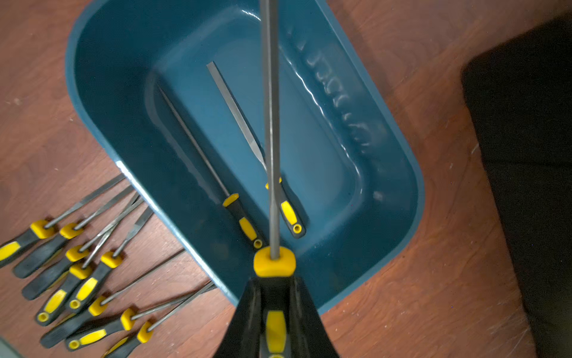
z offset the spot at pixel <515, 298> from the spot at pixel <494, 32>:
5 cm.
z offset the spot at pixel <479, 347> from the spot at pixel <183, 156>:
7 cm.
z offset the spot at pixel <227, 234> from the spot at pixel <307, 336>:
13 cm.
